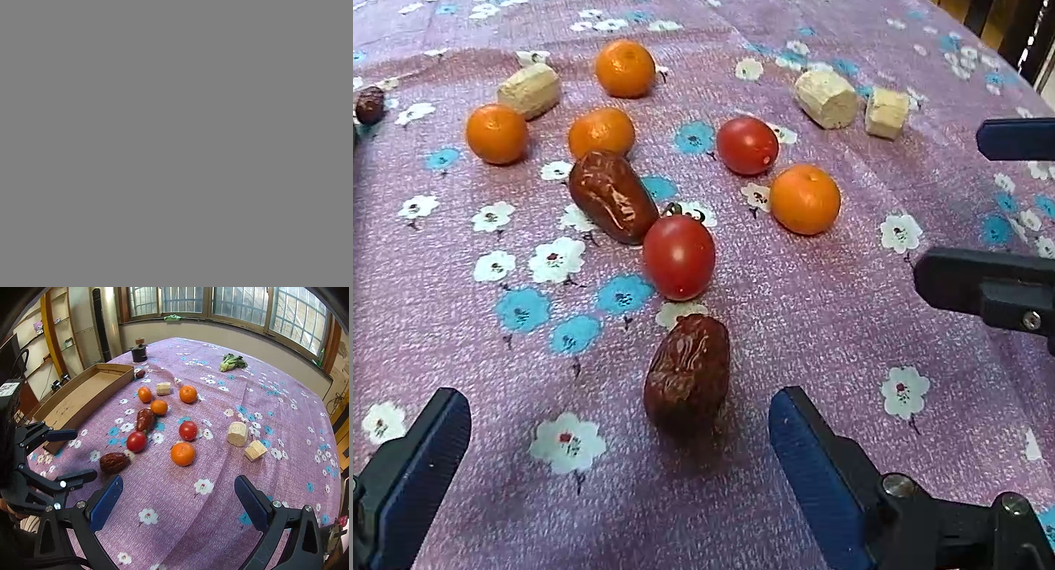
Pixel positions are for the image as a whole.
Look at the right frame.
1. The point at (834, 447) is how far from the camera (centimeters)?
9.1
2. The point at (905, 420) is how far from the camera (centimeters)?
16.8
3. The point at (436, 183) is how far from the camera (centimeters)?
20.4
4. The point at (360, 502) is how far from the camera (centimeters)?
5.8
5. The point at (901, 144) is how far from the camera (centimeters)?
27.2
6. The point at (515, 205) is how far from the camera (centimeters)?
20.1
